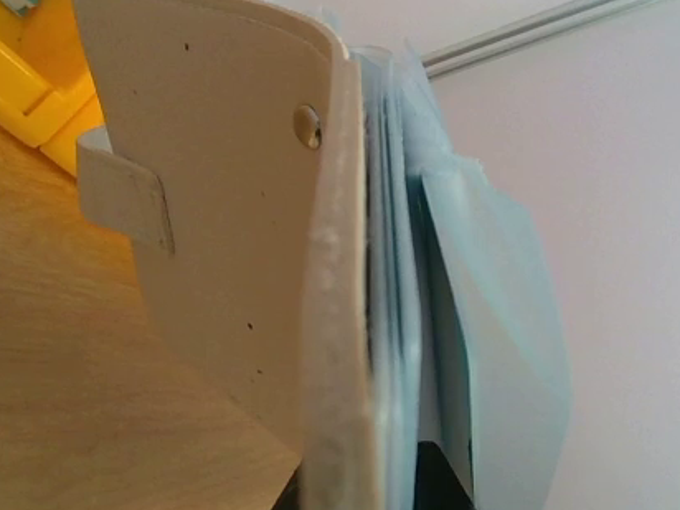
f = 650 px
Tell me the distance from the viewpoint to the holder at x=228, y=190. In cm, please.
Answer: Approx. 12.9 centimetres
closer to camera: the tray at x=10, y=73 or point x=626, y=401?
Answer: The tray at x=10, y=73
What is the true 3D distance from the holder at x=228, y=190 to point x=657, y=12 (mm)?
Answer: Approx. 873 millimetres
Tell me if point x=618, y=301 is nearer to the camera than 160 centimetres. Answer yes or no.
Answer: Yes
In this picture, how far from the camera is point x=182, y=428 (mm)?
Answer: Approx. 400 millimetres
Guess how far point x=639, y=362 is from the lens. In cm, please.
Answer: Approx. 74.1 centimetres
